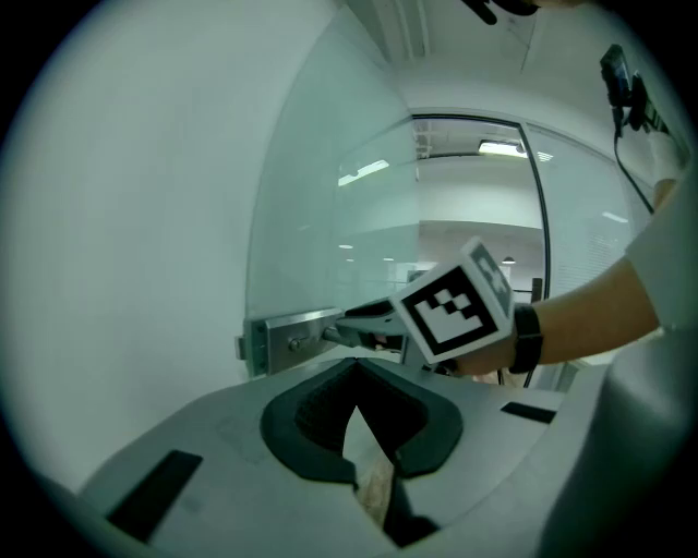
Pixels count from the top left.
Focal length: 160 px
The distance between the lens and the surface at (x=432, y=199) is 242.8 cm.
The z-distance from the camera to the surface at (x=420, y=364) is 12.5 cm.
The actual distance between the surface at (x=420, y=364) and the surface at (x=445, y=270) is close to 8.3 cm.
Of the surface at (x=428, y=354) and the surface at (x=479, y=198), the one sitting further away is the surface at (x=479, y=198).
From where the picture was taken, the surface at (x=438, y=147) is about 212.9 cm away.
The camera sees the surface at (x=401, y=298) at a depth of 11.4 cm.
